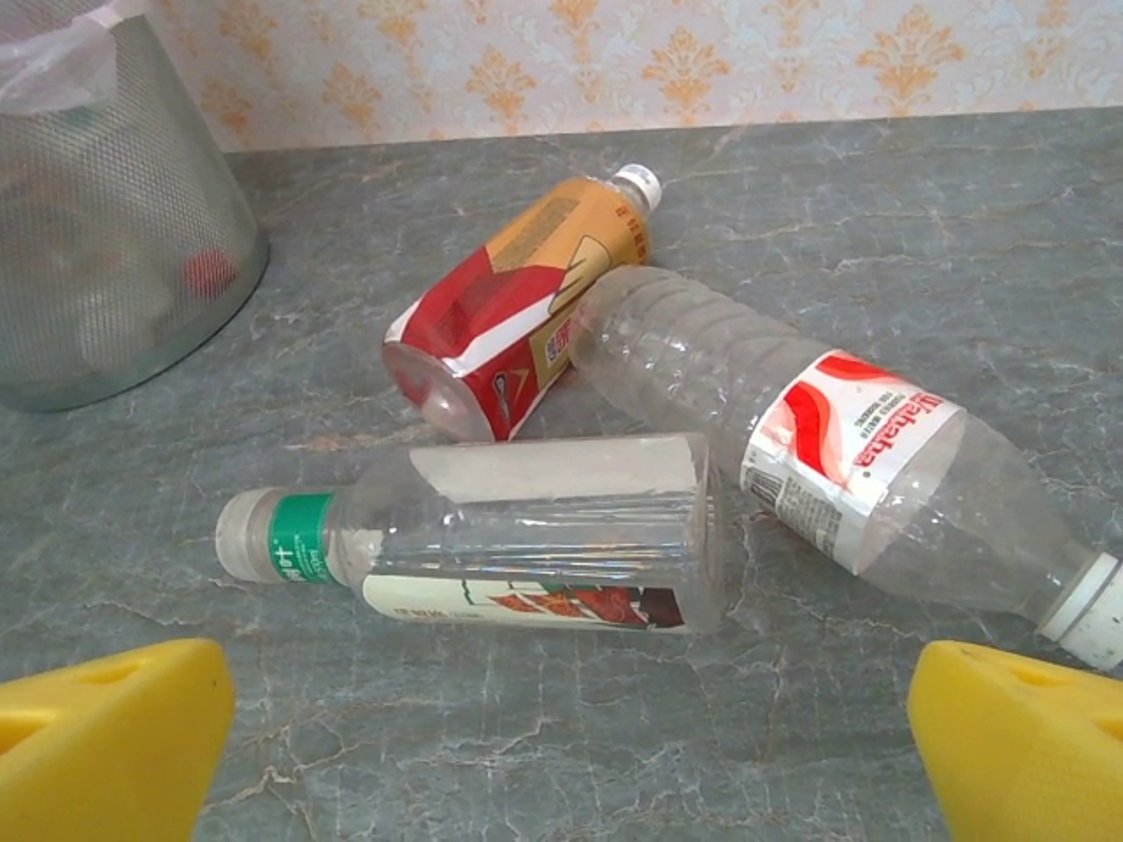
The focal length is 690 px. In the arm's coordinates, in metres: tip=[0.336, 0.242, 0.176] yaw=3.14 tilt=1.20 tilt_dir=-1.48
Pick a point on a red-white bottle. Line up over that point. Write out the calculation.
Red-white bottle: at (843, 455)
Where the gripper would land: below the picture
Gap right in the picture ≈ 0.069 m
Gap up in the picture ≈ 0.104 m
Picture right, in the arm's axes = (cos(yaw), sin(yaw)) = (cos(3.14), sin(3.14)) = (-1.000, 0.002)
Picture up, in the arm's axes = (-sin(yaw), cos(yaw)) = (-0.002, -1.000)
Move = gap right × picture right + gap up × picture up = 0.069 × (-1.000, 0.002) + 0.104 × (-0.002, -1.000) = (-0.069, -0.104) m
Target = tip + move = (0.336, 0.242) + (-0.069, -0.104) = (0.267, 0.138) m
Length of the move = √((-0.069)² + (-0.104)²) = 0.125 m
Lined up before moving (within 0.02 m)? 0.125 ≥ 0.02, so no
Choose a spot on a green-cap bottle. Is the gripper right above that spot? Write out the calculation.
Green-cap bottle: at (500, 535)
Where the gripper would land: below the picture
Gap right in the picture ≈ -0.046 m
Gap up in the picture ≈ 0.087 m
Picture right, in the arm's axes = (cos(yaw), sin(yaw)) = (cos(3.14), sin(3.14)) = (-1.000, 0.002)
Picture up, in the arm's axes = (-sin(yaw), cos(yaw)) = (-0.002, -1.000)
Move = gap right × picture right + gap up × picture up = -0.046 × (-1.000, 0.002) + 0.087 × (-0.002, -1.000) = (0.046, -0.087) m
Target = tip + move = (0.336, 0.242) + (0.046, -0.087) = (0.382, 0.155) m
Length of the move = √(0.046² + (-0.087)²) = 0.098 m
Lined up (within 0.02 m)? 0.098 ≥ 0.02, so no
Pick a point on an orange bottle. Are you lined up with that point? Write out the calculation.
Orange bottle: at (509, 307)
Where the gripper would land: below the picture
Gap right in the picture ≈ -0.048 m
Gap up in the picture ≈ 0.203 m
Picture right, in the arm's axes = (cos(yaw), sin(yaw)) = (cos(3.14), sin(3.14)) = (-1.000, 0.002)
Picture up, in the arm's axes = (-sin(yaw), cos(yaw)) = (-0.002, -1.000)
Move = gap right × picture right + gap up × picture up = -0.048 × (-1.000, 0.002) + 0.203 × (-0.002, -1.000) = (0.048, -0.203) m
Target = tip + move = (0.336, 0.242) + (0.048, -0.203) = (0.384, 0.039) m
Length of the move = √(0.048² + (-0.203)²) = 0.209 m
Lined up (within 0.02 m)? 0.209 ≥ 0.02, so no
